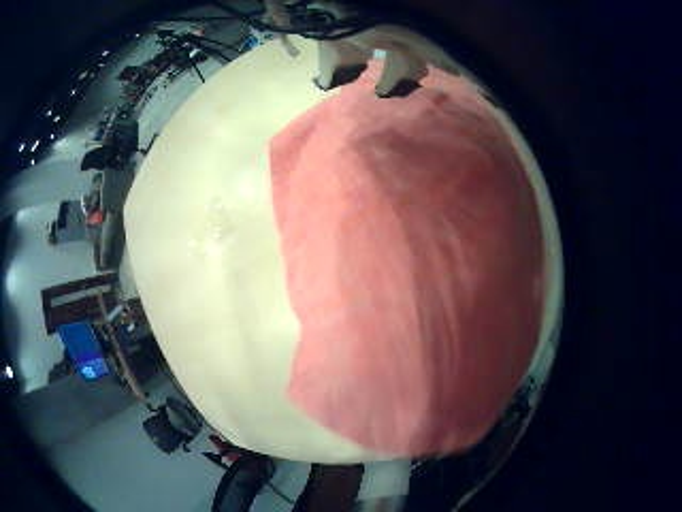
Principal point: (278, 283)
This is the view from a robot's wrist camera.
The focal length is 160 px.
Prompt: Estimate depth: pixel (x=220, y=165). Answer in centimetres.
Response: The depth is 16 cm.

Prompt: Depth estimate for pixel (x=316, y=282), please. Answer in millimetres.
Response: The depth is 135 mm.

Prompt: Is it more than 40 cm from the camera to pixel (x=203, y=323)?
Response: nope

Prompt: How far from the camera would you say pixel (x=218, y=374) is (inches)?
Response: It's roughly 9 in from the lens.

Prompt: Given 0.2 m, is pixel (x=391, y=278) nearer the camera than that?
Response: yep

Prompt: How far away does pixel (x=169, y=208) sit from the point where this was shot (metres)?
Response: About 0.21 m from the camera.

